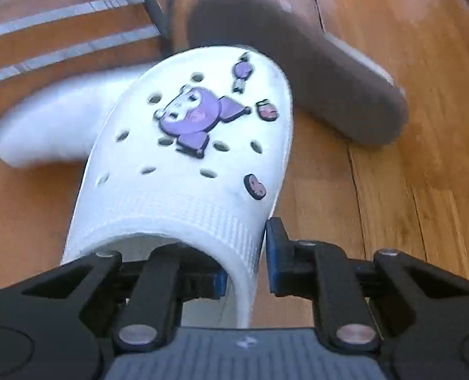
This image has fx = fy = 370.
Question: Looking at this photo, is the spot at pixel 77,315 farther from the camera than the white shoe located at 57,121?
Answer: nope

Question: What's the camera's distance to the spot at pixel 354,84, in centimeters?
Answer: 34.5 cm

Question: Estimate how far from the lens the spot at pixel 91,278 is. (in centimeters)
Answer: 8.3 cm

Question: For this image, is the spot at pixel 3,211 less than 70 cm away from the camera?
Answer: yep

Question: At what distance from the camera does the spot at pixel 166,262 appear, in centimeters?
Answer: 9.4 cm

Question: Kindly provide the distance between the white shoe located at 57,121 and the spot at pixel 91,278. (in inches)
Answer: 9.1 in

